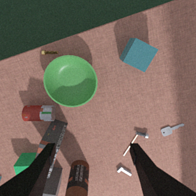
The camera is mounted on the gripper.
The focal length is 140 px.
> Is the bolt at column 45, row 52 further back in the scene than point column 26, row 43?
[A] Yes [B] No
B
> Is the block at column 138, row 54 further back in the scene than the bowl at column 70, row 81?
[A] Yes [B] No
B
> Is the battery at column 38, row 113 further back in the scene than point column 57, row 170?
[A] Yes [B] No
B
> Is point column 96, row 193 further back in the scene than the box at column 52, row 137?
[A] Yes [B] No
A
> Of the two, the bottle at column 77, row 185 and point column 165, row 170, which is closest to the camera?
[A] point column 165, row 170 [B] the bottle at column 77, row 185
B
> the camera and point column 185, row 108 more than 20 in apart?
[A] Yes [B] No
B
